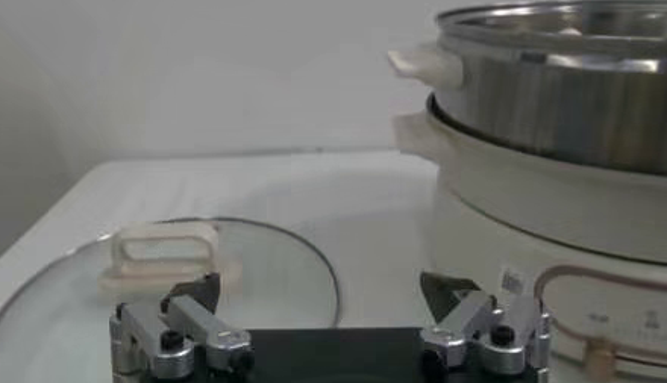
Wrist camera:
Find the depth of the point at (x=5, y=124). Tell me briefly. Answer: 27.6 inches, roughly.
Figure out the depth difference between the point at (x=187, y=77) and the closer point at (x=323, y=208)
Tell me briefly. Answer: 4.5 inches.
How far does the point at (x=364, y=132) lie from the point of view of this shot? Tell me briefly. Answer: Its depth is about 29.4 inches.
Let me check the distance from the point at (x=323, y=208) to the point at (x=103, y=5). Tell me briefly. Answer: I'd say 16.3 inches.
